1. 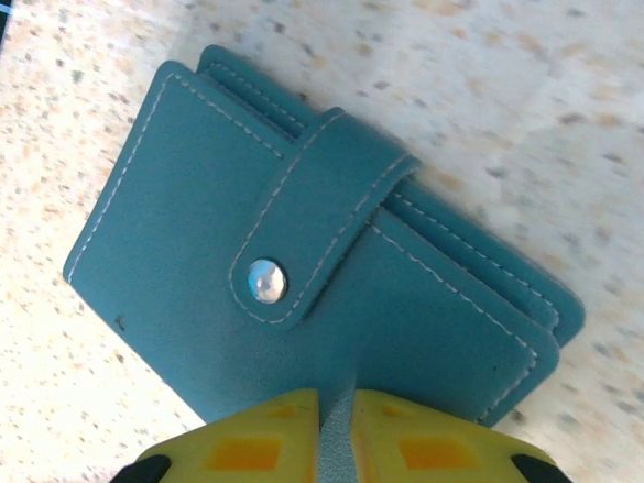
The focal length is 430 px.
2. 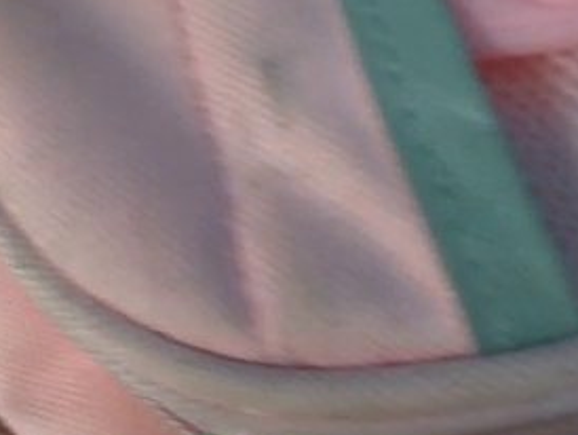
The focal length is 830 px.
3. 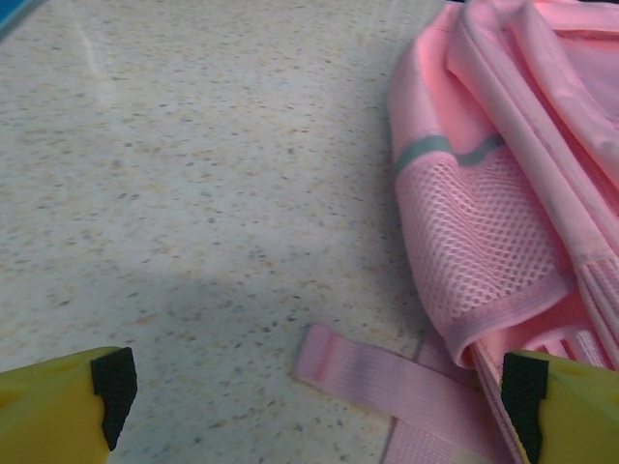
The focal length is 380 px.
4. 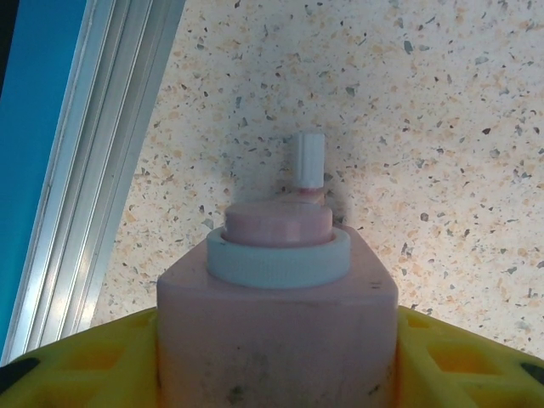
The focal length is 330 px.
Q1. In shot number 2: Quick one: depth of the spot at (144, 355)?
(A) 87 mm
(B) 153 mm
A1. A

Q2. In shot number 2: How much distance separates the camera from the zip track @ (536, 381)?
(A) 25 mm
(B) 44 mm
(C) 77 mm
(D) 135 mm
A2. C

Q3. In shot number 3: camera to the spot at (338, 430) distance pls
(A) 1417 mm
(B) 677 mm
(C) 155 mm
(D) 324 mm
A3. C

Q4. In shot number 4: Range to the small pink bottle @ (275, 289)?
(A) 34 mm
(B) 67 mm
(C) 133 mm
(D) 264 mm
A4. B

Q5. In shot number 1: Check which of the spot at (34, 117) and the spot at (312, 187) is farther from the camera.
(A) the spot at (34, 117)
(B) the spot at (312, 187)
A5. A

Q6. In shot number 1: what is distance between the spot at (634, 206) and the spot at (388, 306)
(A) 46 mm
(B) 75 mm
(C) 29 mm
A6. A

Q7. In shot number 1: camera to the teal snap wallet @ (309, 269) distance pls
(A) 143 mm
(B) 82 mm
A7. B

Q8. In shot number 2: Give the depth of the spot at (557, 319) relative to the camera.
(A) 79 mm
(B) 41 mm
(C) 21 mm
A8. A

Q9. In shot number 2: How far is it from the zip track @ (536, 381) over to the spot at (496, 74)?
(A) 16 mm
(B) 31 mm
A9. B

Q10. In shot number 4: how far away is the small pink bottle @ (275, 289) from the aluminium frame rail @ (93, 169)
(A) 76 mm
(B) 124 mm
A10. B

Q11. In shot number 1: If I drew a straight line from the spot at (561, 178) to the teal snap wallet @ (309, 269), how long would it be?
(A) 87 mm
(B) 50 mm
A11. B

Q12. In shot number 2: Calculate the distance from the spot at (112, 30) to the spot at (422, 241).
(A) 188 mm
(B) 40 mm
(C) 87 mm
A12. B

